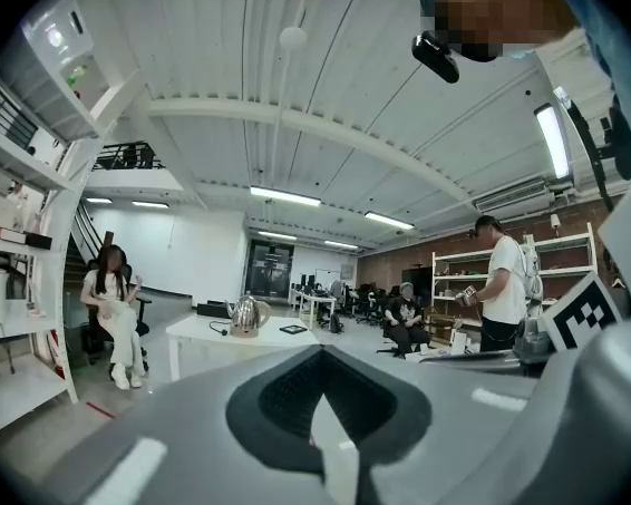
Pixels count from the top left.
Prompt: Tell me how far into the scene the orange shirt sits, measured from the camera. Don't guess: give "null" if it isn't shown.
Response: null

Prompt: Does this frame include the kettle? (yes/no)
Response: yes

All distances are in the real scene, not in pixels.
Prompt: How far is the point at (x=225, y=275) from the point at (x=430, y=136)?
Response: roughly 4.75 m

